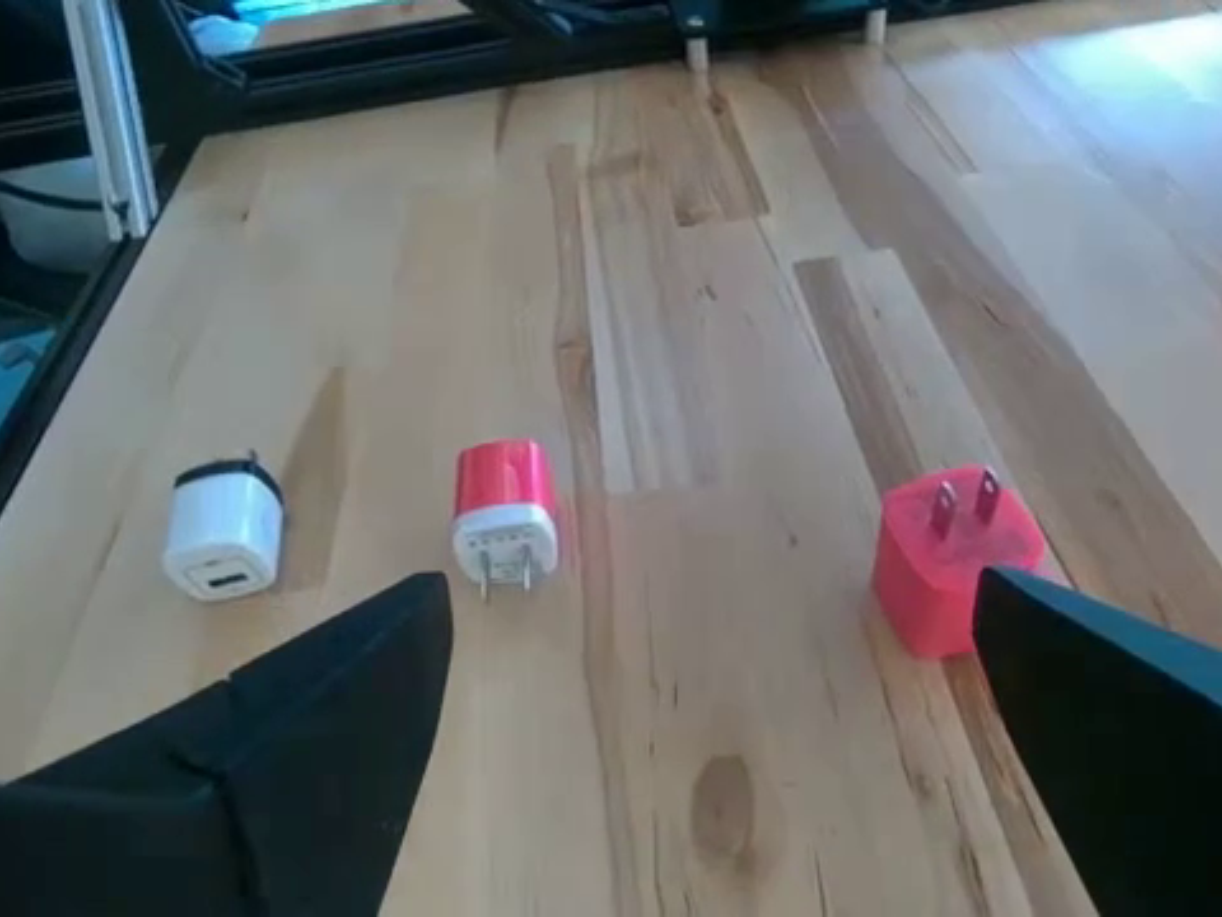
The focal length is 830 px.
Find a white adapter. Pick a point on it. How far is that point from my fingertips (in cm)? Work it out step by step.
Where the fingertips would meet: pixel (733, 599), depth ≈ 10.9 cm
White adapter: pixel (225, 531), depth ≈ 25.2 cm
Forward = object depth - fingertip depth = 25.2 - 10.9 = 14.3 cm
Right of the fingertips ≈ -14.2 cm
Down from the fingertips ≈ 0.4 cm
Distance = √(forward² + right² + down²) = √(14.3² + (-14.2)² + 0.4²) = 20.2 cm
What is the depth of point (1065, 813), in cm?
8.8
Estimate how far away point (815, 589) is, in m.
0.247
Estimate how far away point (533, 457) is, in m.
0.260
